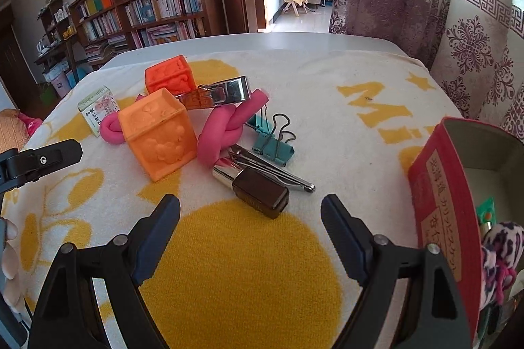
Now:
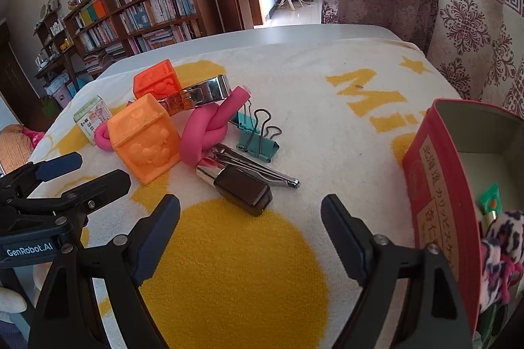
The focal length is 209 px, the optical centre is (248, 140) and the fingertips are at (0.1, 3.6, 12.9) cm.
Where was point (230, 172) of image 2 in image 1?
[249, 174]
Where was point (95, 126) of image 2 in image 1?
[100, 117]
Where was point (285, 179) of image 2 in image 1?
[302, 183]
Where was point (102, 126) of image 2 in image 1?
[109, 118]
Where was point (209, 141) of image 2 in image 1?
[227, 141]
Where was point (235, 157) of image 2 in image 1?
[252, 159]
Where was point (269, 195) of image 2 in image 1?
[287, 199]
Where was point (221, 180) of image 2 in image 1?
[240, 181]
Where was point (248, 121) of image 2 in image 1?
[264, 124]
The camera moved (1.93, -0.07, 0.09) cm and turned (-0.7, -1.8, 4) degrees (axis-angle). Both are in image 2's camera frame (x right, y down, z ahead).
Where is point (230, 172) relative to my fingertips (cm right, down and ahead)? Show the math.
Match in image 1: (249, 174)
Lens distortion: small
Corrected for the turn = (249, 174) rotated by (0.7, 1.8, -4) degrees = (258, 171)
Parallax in x = 258 - 230 = 28 px
Pixels from centre = 258 - 248 = 10 px
Depth = (focal length * move right - pixels from centre * move ahead) / parallax = (209 * 1.93 - 10 * 0.09) / 28 = (403.37 - 0.9) / 28 = 402.47 / 28 = 14.4 cm
Right of the camera = (x - centre x) * depth / focal length = (230 - 248) * 14.4 / 209 = -1.2 cm
Down from the camera = (y - centre y) * depth / focal length = (172 - 140) * 14.4 / 209 = 2.2 cm
From the fingertips = (right, down, depth) - fingertips = (-1.2, 2.2, 14.4) - (0.1, 3.6, 12.9) = (-1.3, -1.4, 1.5) cm
If I closed now, would that point be between the fingertips? no
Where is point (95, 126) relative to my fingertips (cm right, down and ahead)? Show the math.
Match in image 1: (100, 117)
Lens distortion: too large to triangulate
Depth ≈ 22.6 cm
Right of the camera ≈ -20.8 cm
Down from the camera ≈ -1.9 cm
From the fingertips = (right, down, depth) - fingertips = (-20.8, -1.9, 22.6) - (0.1, 3.6, 12.9) = (-20.9, -5.5, 9.7) cm
If I closed now, would that point be between the fingertips? no
